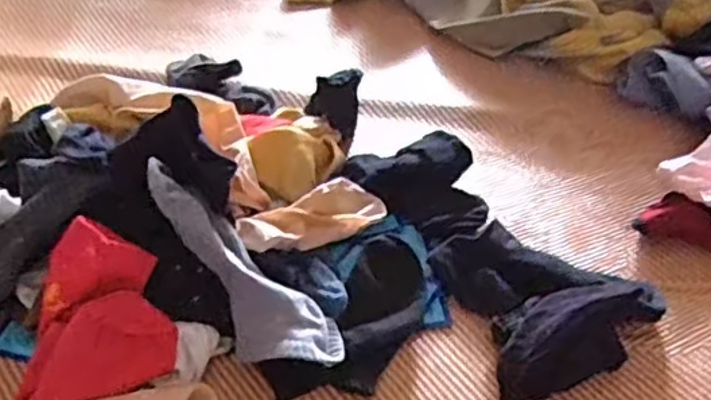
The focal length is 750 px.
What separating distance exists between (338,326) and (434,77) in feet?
1.18

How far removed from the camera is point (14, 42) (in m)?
0.80

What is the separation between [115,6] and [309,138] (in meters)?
0.34

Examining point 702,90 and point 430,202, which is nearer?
point 430,202

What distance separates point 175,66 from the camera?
76.4 centimetres

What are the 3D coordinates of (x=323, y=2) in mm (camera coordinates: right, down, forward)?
(-37, -231, 893)

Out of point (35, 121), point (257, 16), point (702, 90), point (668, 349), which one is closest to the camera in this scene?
point (668, 349)

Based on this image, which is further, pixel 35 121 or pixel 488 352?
pixel 35 121

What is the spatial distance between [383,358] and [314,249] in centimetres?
10.7

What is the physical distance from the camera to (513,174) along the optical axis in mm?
703

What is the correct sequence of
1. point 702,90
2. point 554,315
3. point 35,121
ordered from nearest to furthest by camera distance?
point 554,315 → point 35,121 → point 702,90

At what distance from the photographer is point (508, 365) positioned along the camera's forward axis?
1.687ft

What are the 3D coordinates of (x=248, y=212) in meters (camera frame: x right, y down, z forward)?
(-0.085, 0.010, 0.602)

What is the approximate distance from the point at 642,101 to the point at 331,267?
379mm

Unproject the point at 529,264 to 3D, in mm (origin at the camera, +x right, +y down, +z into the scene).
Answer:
(139, 52, 595)

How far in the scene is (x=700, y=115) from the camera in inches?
28.61

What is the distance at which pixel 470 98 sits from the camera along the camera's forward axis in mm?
791

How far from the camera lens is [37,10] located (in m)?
0.85

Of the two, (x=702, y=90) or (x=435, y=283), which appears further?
(x=702, y=90)

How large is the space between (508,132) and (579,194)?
105mm

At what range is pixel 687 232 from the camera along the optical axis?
61.7 centimetres

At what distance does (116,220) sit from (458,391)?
0.916 feet

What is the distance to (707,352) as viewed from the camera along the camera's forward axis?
0.56m
